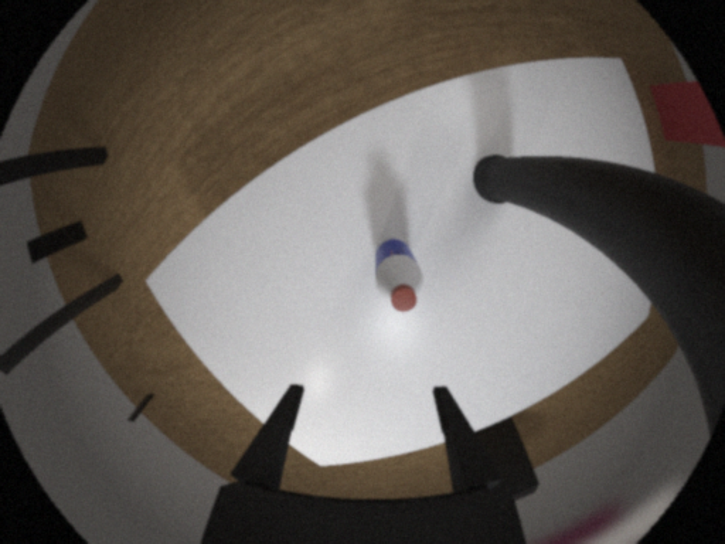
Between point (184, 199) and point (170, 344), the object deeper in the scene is point (170, 344).
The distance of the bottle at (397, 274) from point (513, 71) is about 463mm.
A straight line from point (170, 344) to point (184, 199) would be 1198mm long.
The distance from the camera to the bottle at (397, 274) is 290mm.
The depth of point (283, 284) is 465mm.
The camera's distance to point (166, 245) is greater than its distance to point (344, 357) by 585mm.
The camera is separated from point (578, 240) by 393mm.
